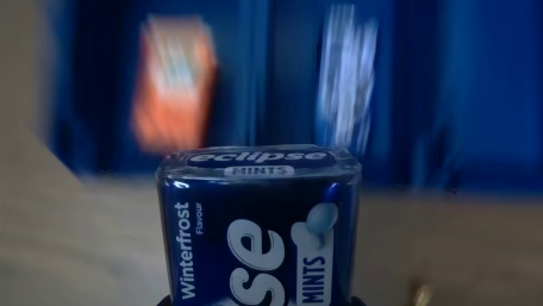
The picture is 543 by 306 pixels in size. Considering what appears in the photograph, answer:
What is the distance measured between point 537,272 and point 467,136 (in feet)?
0.33

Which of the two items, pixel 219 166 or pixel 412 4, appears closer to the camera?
pixel 219 166

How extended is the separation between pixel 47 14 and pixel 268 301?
0.27 meters

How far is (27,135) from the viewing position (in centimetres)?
25.5

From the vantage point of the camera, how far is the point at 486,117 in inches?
9.83

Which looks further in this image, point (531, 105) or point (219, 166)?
point (531, 105)

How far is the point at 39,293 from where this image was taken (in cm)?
24.4

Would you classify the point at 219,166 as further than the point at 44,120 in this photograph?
No

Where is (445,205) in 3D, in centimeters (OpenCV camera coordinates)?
(11.3, 3.4, 25.1)

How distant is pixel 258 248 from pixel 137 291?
0.20m

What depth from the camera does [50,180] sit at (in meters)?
0.25

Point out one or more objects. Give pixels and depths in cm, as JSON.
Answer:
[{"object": "blue-white packet", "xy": [345, 61], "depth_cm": 24.7}, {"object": "dark blue mint tin", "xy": [258, 256], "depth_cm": 7.3}, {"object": "orange candy", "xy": [176, 79], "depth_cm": 21.1}]

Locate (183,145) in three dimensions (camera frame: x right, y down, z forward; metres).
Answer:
(-0.050, -0.004, 0.222)

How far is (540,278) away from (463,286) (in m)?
0.05

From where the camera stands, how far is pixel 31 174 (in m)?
0.25

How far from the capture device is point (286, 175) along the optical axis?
0.07 meters

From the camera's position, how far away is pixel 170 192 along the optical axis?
7.2 centimetres

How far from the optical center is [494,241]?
0.25 m
